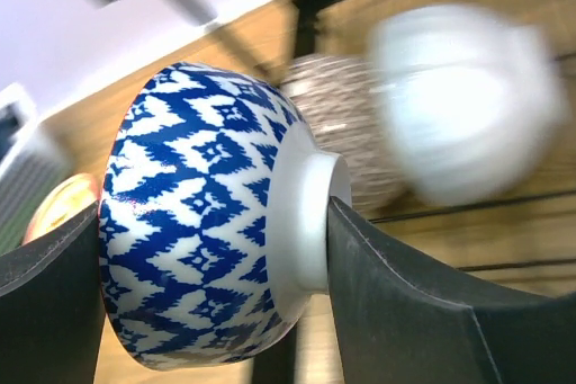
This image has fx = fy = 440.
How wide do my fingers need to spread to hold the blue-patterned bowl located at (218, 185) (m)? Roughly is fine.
I'd estimate 0.07 metres.
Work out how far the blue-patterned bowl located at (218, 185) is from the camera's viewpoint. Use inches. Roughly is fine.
Around 5 inches.
